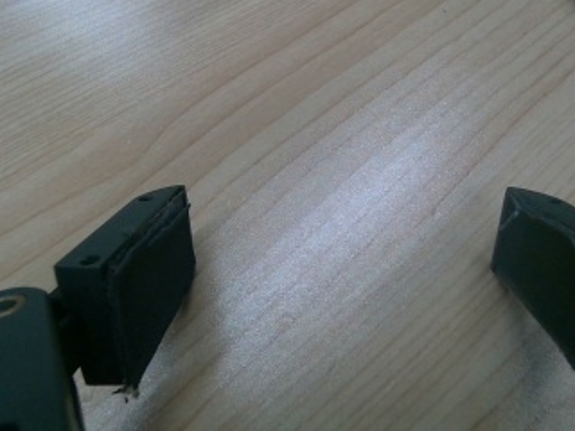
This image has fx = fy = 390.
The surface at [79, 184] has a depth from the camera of 11.8 cm.
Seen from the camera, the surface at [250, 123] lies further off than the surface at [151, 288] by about 4.6 cm.
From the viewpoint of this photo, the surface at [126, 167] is 12.0 cm away.
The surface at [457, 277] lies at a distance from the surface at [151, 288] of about 7.4 cm.
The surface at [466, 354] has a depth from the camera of 9.2 cm.
